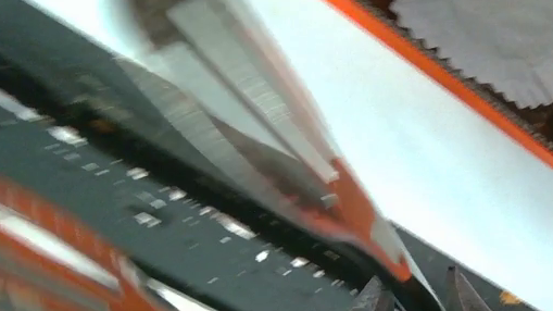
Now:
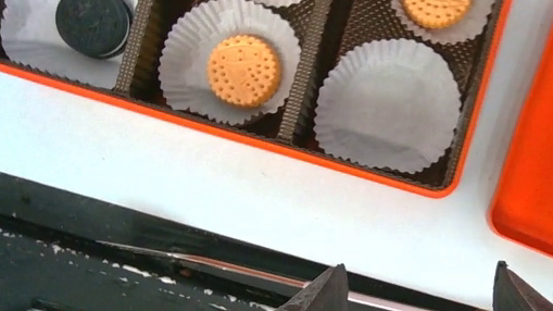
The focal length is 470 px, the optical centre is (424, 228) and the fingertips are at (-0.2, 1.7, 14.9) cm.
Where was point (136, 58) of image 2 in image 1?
out of view
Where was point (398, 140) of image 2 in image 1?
[508, 38]
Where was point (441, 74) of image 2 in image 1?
out of view
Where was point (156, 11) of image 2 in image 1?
out of view
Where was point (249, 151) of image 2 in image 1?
out of view
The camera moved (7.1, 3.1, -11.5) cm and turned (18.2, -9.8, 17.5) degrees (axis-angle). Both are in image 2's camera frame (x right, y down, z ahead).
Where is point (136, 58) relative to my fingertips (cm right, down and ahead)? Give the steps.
In image 1: out of view, so can't triangulate
Depth by eye: about 28.1 cm
Right of the camera: about -17.4 cm
Down from the camera: about -10.3 cm
Offset = (right, down, depth) - fingertips = (-17.4, -10.3, 28.1) - (-0.2, 1.7, 14.9) = (-17.2, -12.0, 13.2) cm
If I closed now, would that point be between the fingertips? no
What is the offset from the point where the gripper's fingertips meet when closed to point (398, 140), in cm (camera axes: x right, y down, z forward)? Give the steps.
In image 1: (508, 38)
Lens distortion: small
Without the rotation = (508, 38) rotated by (-18.2, 9.8, -17.5) degrees = (546, 164)
Shift in x = 546 - 398 = 148 px
Pixels from centre = 546 - 424 = 122 px
Depth = (focal length * move right - pixels from centre * move ahead) / shift = (470 * 7.1 - 122 * (-11.5)) / 148 = (3337 - (-1403)) / 148 = 4740 / 148 = 32.0 cm
Right of the camera = (x - centre x) * depth / focal length = (398 - 424) * 32.0 / 470 = -1.8 cm
Down from the camera = (y - centre y) * depth / focal length = (140 - 228) * 32.0 / 470 = -6.0 cm
Offset = (right, down, depth) - fingertips = (-1.8, -6.0, 32.0) - (-0.2, 1.7, 14.9) = (-1.6, -7.7, 17.1) cm
If I closed now, would that point be between the fingertips? no
